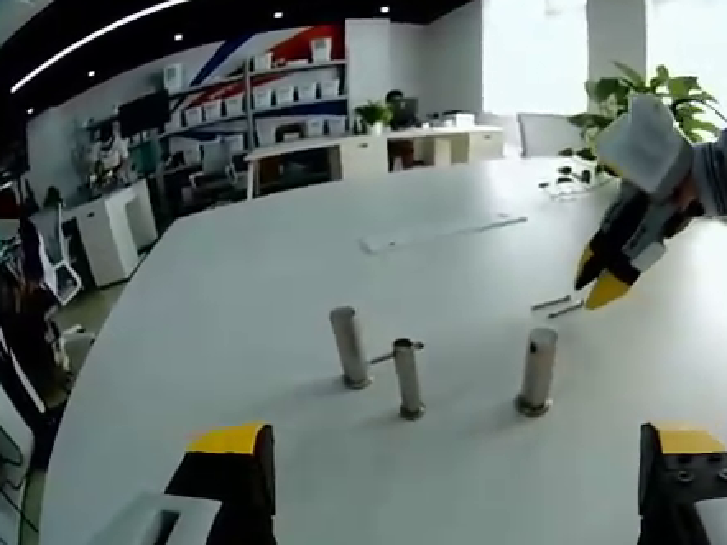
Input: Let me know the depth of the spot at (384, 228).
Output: 61.0 cm
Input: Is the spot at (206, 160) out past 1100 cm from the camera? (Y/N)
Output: N
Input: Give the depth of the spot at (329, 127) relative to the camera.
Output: 494.9 cm
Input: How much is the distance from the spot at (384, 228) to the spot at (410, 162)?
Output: 375.4 cm
